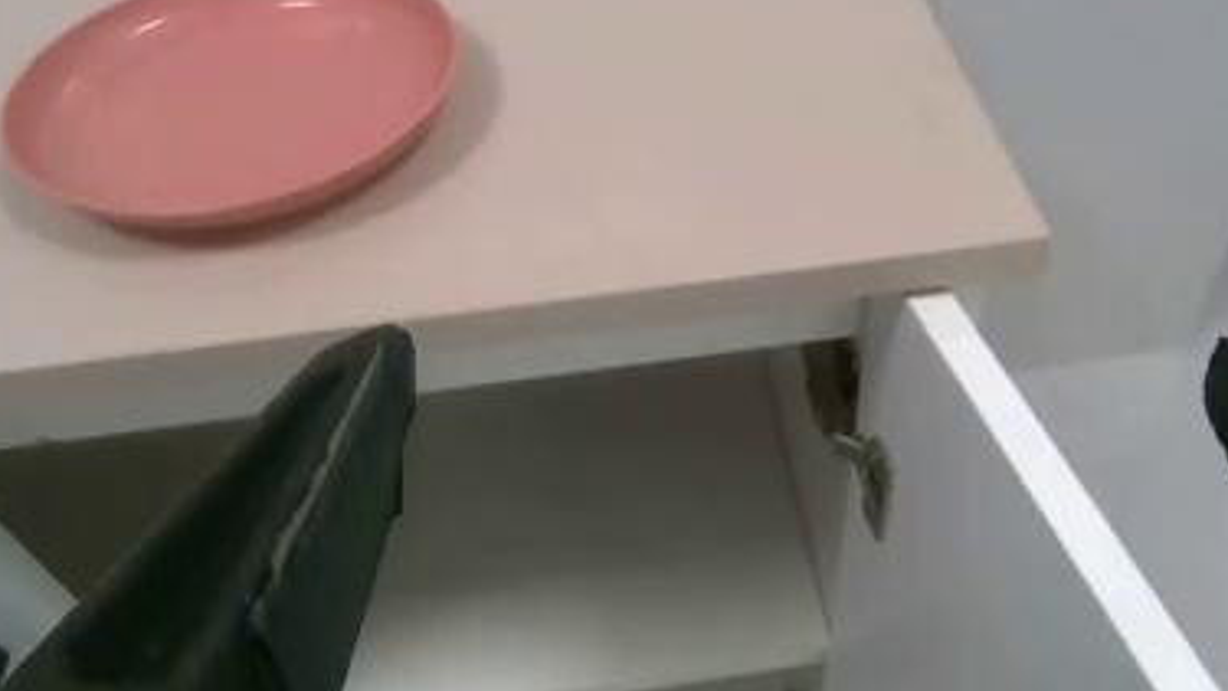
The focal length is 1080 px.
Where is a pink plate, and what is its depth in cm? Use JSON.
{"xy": [243, 86], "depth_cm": 44.5}
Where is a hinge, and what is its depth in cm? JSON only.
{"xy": [862, 463], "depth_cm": 51.4}
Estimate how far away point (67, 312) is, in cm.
36.7
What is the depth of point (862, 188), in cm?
41.3
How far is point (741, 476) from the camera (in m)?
0.76
